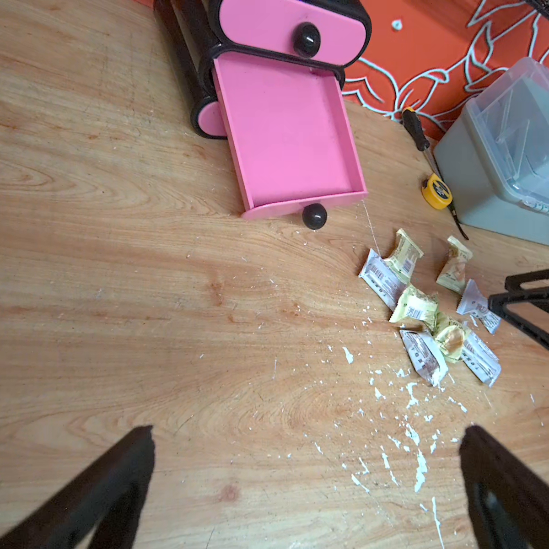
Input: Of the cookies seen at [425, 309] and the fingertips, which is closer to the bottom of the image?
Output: the fingertips
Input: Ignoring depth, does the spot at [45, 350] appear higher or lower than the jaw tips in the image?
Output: higher
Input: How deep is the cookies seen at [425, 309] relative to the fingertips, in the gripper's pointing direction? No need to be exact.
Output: around 27 centimeters
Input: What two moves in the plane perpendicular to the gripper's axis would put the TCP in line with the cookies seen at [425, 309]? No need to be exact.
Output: 16 centimeters right, then 14 centimeters down
